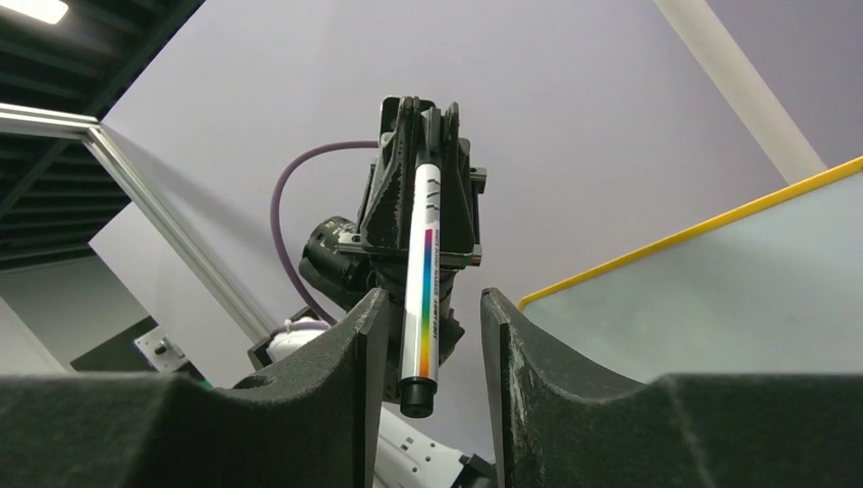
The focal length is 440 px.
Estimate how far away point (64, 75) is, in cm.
229.1
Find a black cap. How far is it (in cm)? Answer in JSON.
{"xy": [417, 388], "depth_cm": 11.2}
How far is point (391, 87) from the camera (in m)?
0.705
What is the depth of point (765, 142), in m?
0.305
